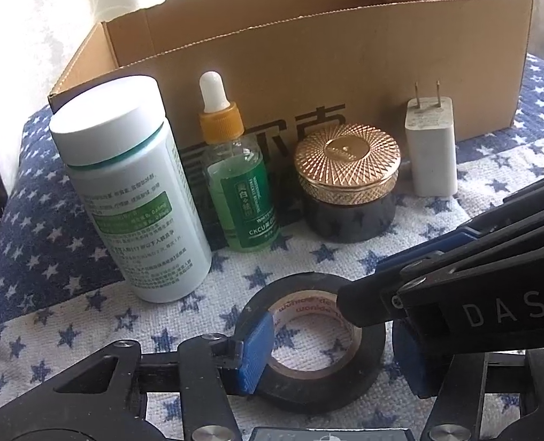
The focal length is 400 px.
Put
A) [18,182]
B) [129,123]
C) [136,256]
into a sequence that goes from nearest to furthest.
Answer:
[129,123] → [136,256] → [18,182]

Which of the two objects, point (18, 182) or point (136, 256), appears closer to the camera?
point (136, 256)

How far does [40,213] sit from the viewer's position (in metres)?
0.28

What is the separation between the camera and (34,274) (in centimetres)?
23.5

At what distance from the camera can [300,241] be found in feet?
0.71

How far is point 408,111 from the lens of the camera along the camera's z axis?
211 millimetres

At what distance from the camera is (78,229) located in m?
0.26

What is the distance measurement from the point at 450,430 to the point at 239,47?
0.17 metres

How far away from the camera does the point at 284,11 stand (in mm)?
335

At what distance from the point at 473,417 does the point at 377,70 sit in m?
0.18

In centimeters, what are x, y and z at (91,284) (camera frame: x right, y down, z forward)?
(-10.8, 3.7, 22.0)

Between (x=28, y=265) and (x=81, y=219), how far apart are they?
0.169ft

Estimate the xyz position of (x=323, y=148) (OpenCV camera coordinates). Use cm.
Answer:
(2.6, -3.7, 20.2)

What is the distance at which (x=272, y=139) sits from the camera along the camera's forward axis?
21.2 cm

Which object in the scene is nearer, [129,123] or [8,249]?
[129,123]

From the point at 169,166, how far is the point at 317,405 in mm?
113

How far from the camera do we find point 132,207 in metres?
0.16

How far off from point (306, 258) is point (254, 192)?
0.04m

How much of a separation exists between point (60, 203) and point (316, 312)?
0.738ft

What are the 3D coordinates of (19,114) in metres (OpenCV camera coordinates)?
(-0.351, -0.143, 0.458)

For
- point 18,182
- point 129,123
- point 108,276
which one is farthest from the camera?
point 18,182

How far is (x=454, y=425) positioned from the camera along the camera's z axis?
6.0cm

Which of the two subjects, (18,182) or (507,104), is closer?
(507,104)
